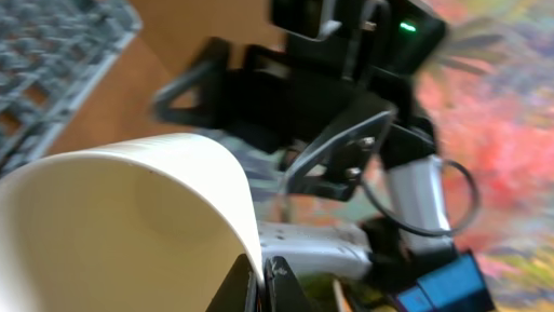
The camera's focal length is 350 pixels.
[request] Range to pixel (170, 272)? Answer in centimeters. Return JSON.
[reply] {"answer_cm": 16.1}
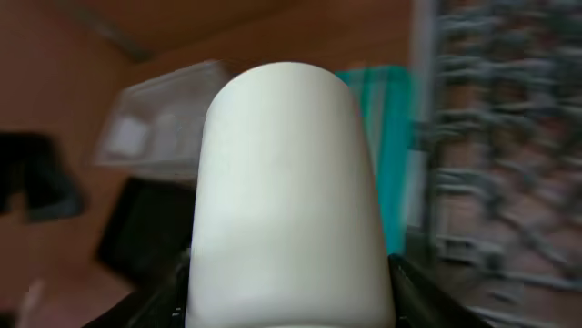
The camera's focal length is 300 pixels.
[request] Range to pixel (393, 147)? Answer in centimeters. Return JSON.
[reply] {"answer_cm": 37.3}
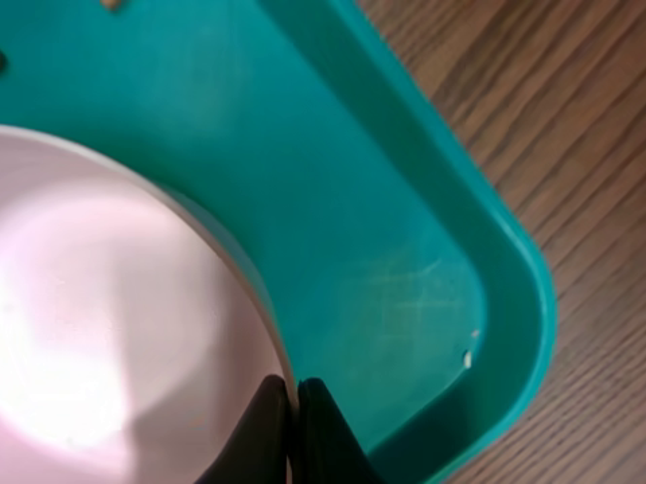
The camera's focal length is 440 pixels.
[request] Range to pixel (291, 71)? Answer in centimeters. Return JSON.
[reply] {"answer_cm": 12.6}
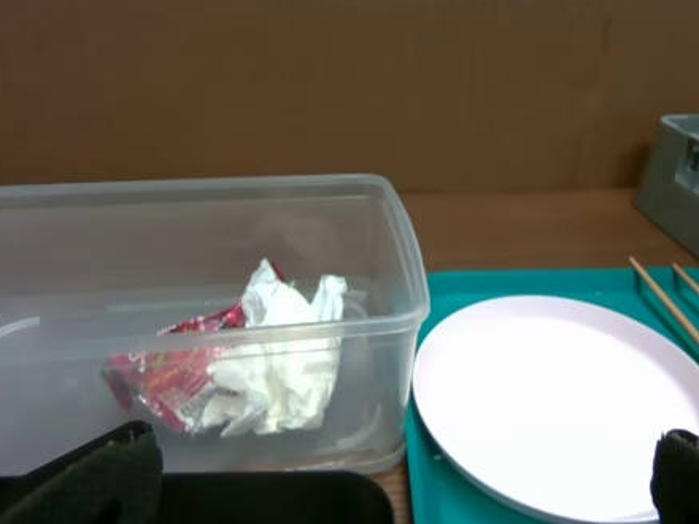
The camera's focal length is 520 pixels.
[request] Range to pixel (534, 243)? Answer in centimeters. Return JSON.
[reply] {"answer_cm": 50.0}
